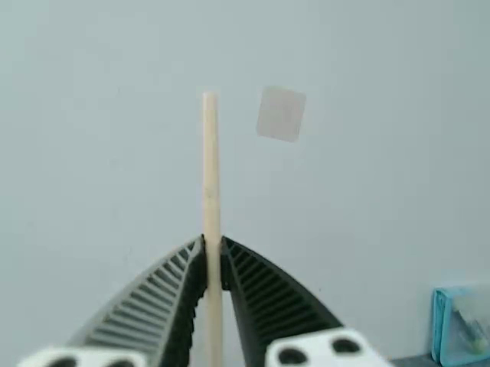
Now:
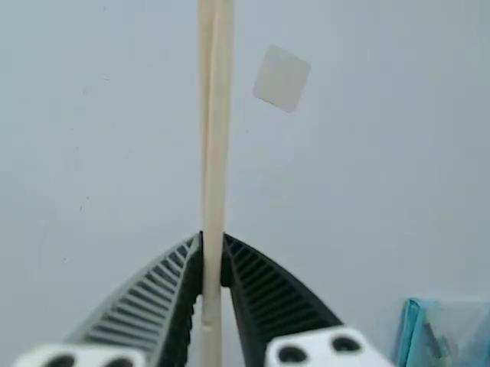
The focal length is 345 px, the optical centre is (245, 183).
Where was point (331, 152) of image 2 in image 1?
[336, 169]
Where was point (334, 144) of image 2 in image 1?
[339, 161]
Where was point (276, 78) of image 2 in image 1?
[276, 113]
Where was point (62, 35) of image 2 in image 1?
[88, 120]
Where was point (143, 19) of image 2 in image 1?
[151, 91]
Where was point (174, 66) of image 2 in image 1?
[184, 124]
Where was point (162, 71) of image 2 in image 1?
[175, 130]
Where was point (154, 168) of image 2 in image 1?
[181, 211]
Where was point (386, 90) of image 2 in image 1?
[381, 104]
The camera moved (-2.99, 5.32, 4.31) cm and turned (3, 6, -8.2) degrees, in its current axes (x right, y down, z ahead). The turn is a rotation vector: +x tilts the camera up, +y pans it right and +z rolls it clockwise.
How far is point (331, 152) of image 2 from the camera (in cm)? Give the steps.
Match in image 1: (336, 169)
Lens distortion: small
Without the rotation = (336, 169) rotated by (-3, -6, 8.2) degrees = (298, 197)
Parallax in y = 197 - 152 = 45 px
Pixels from centre = 197 - 183 = 14 px
Depth = (focal length * move down - pixels from centre * move ahead) / parallax = (345 * 5.32 - 14 * 4.31) / 45 = (1835.4 - 60.34) / 45 = 1775.06 / 45 = 39.4 cm
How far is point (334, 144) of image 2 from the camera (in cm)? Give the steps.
Match in image 1: (339, 161)
Lens distortion: small
Without the rotation = (339, 161) rotated by (-3, -6, 8.2) degrees = (302, 190)
Parallax in y = 190 - 144 = 46 px
Pixels from centre = 190 - 183 = 7 px
Depth = (focal length * move down - pixels from centre * move ahead) / parallax = (345 * 5.32 - 7 * 4.31) / 46 = (1835.4 - 30.17) / 46 = 1805.23 / 46 = 39.2 cm
